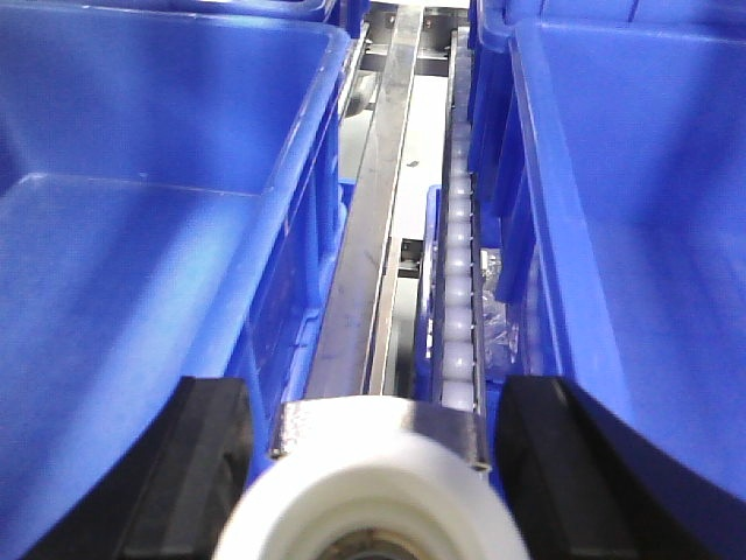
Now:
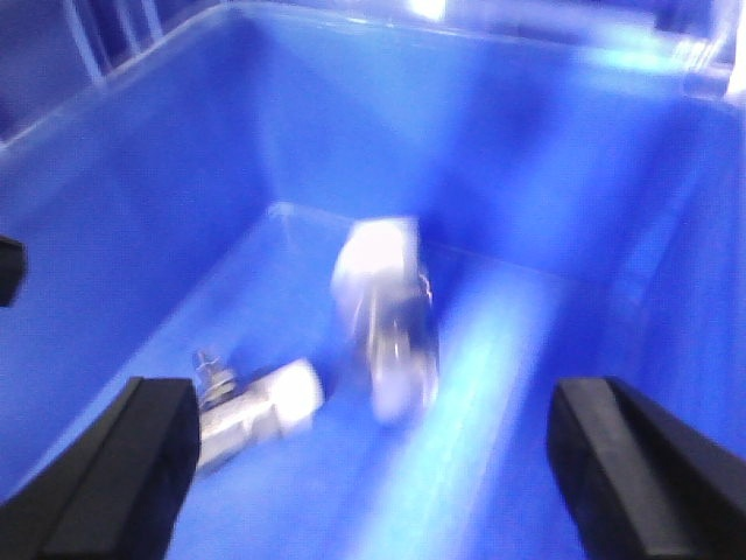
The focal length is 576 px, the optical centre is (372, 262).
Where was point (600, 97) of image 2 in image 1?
[243, 40]
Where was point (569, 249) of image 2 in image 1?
[267, 163]
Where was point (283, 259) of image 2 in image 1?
[37, 214]
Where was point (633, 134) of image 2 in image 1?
[273, 65]
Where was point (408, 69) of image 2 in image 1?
[104, 36]
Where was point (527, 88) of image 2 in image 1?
[193, 39]
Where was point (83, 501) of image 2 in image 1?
on the gripper
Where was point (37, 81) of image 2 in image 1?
out of view
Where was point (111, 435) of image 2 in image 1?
on the gripper
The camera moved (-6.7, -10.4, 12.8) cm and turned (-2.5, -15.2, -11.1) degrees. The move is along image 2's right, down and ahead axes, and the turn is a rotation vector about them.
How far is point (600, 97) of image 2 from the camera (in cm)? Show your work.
Match in image 1: (243, 40)
Lens distortion: small
With the camera's turn undone = (243, 40) rotated by (2.5, 15.2, 11.1) degrees = (444, 8)
Parallax in x = 444 - 600 = -156 px
Pixels from centre = 444 - 372 = 72 px
Depth = (focal length · move right - pixels from centre · move ahead) / parallax = (576 · (-6.7) - 72 · 12.8) / (-156) = (-3859.2 - 921.6) / (-156) = -4780.8 / (-156) = 30.6 cm
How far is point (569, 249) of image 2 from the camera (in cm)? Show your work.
Match in image 1: (267, 163)
Lens distortion: small
With the camera's turn undone = (267, 163) rotated by (2.5, 15.2, 11.1) degrees = (443, 134)
Parallax in x = 443 - 569 = -126 px
Pixels from centre = 443 - 372 = 71 px
Depth = (focal length · move right - pixels from centre · move ahead) / parallax = (576 · (-6.7) - 71 · 12.8) / (-126) = (-3859.2 - 908.8) / (-126) = -4768 / (-126) = 37.8 cm
